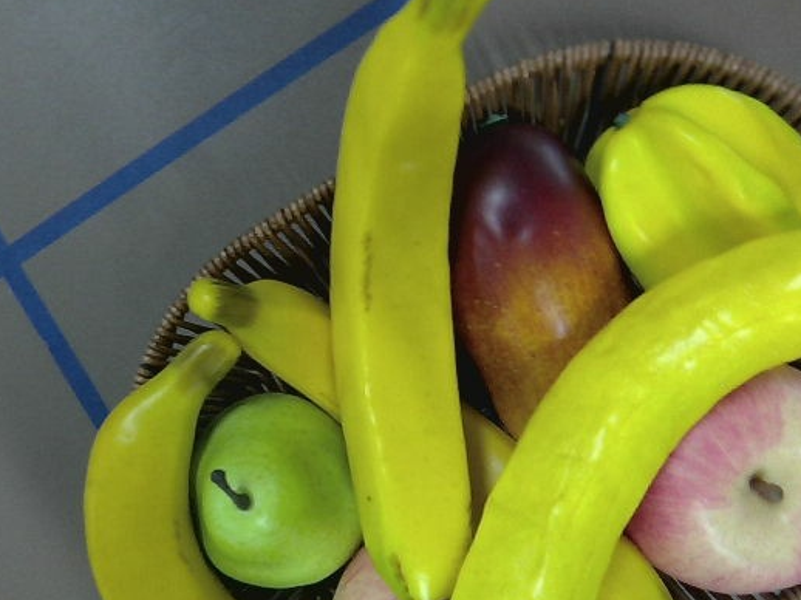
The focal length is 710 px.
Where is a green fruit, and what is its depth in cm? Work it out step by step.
Location: (274, 503)
Edges: (254, 396), (290, 585)
Apparent size = √((290 - 254)² + (585 - 396)²) = 192 px
Physical size ≈ 6.5 cm
Depth = focal length × physical size / apparent size = 710 × 6.5 / 192 = 24.0 cm
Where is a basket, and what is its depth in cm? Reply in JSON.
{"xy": [569, 90], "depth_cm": 23.8}
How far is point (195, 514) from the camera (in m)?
0.241
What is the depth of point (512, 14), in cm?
26.6
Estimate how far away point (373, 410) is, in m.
0.213
